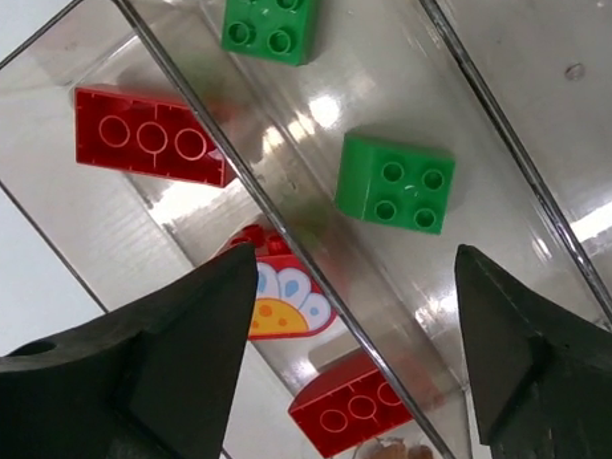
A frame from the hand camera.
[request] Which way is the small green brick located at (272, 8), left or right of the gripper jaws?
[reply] Left.
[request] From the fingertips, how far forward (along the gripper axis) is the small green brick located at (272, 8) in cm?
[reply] 9.5cm.
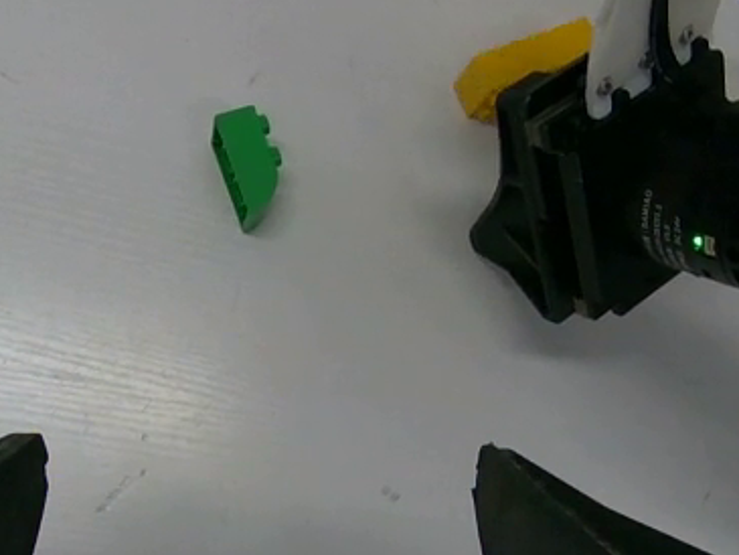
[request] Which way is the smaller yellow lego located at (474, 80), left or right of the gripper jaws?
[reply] Right.
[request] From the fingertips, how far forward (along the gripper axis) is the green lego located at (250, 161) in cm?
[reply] 21.4cm.
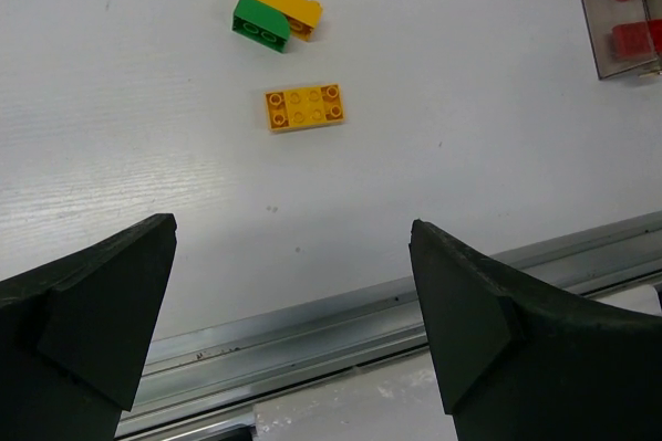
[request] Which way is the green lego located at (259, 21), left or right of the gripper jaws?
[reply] Left.
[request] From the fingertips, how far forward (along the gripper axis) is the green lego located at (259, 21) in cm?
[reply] 23.0cm.
